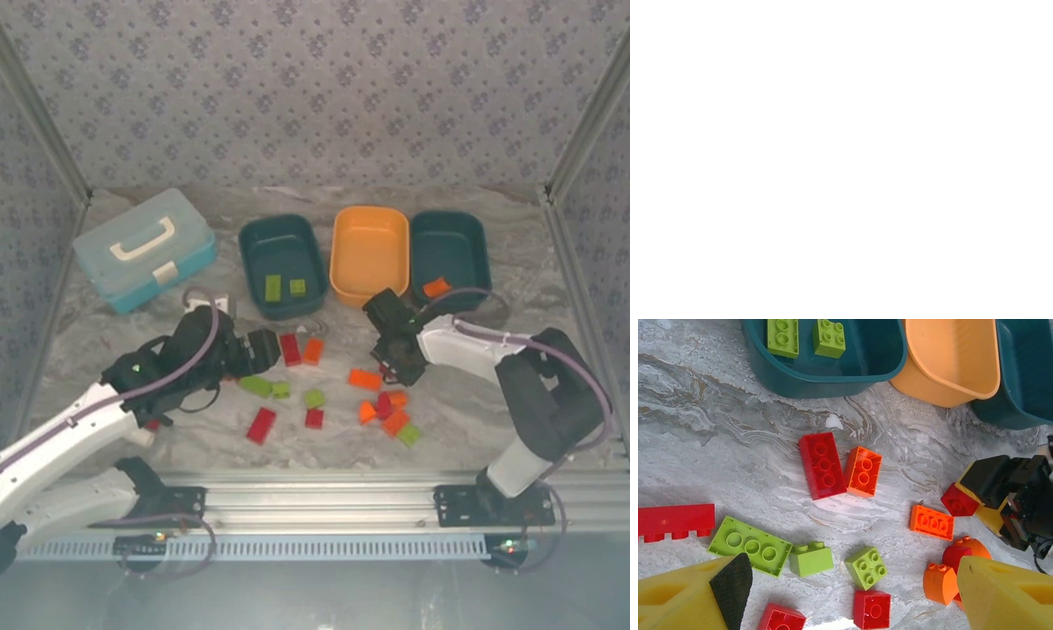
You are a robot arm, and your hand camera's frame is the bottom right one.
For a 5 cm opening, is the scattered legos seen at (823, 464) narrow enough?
yes
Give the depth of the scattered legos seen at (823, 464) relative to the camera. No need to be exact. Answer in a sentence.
Looking through the camera, the scattered legos seen at (823, 464) is about 26 cm away.
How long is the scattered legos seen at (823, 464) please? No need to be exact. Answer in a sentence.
The longest visible dimension of the scattered legos seen at (823, 464) is 6 cm.
